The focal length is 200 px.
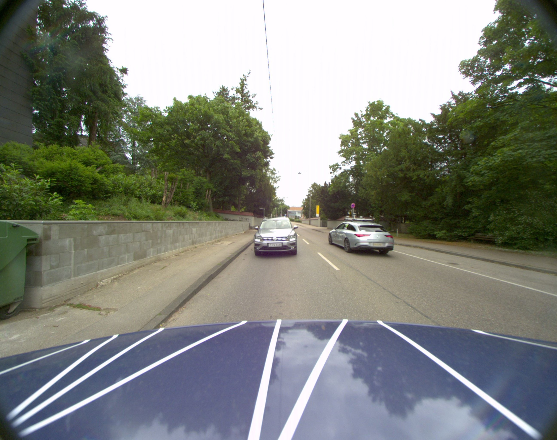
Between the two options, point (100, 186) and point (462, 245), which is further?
point (462, 245)

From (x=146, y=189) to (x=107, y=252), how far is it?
28.1ft

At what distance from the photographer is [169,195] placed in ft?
36.7

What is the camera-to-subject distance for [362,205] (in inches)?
1087

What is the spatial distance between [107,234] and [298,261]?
5854mm

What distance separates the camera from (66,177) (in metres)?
5.21

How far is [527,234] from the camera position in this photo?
956 centimetres

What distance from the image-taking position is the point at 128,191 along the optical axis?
9724 mm

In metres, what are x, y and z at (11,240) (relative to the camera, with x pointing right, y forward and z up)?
(-3.78, 2.76, -0.26)

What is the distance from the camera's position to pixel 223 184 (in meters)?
21.3

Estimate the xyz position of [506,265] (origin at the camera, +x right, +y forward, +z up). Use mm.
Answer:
(8459, 7281, -1626)

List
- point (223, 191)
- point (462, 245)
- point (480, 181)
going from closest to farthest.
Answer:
point (480, 181), point (462, 245), point (223, 191)

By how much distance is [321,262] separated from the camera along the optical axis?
740 cm

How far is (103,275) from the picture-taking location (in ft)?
14.2

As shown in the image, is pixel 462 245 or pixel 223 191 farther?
pixel 223 191

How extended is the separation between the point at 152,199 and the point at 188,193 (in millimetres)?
2268

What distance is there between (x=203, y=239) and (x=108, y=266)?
557 cm

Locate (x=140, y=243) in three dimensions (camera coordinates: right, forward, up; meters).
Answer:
(-3.87, 5.45, -0.60)

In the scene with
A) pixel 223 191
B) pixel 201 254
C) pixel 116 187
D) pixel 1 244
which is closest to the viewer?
pixel 1 244

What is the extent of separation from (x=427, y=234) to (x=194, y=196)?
18474 mm

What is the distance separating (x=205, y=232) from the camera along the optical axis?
404 inches

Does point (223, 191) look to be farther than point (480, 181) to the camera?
Yes

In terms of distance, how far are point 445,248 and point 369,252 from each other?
789 cm
